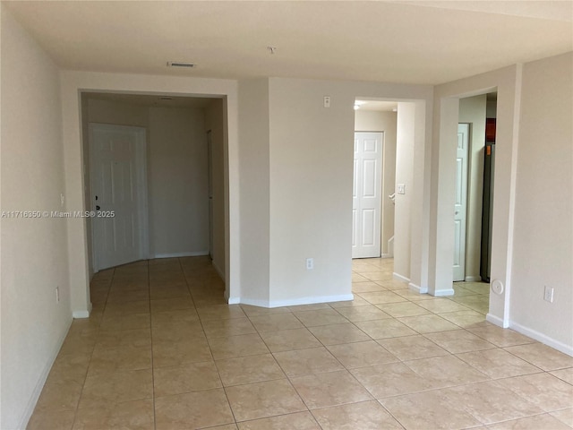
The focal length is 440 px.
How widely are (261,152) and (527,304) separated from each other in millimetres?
2678

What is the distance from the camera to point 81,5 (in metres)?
2.25

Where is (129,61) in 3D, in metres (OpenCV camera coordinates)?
(-1.24, -1.22, 3.46)

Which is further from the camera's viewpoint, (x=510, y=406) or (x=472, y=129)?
(x=472, y=129)

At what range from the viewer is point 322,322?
13.0 ft

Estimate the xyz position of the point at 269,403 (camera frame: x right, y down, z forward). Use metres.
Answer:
(-0.10, 1.11, 2.58)

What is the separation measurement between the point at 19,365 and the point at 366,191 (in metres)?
5.29

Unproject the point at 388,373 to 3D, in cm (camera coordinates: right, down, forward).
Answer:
(69, 107, 296)

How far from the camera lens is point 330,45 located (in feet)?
9.68

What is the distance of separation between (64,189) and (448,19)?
328 cm

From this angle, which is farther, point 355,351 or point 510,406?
point 355,351

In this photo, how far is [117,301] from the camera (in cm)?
459

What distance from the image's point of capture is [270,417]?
2.44 m

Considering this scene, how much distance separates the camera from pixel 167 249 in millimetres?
6902

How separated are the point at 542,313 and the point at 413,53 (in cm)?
228

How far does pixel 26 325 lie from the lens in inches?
96.7

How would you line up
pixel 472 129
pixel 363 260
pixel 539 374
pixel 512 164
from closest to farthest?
pixel 539 374, pixel 512 164, pixel 472 129, pixel 363 260

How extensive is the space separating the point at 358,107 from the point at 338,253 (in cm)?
269

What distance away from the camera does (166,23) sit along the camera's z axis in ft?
8.27

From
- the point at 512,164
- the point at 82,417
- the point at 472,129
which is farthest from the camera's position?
the point at 472,129

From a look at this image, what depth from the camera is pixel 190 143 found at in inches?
270

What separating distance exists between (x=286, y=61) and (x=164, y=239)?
4.25 meters

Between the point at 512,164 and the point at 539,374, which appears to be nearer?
the point at 539,374
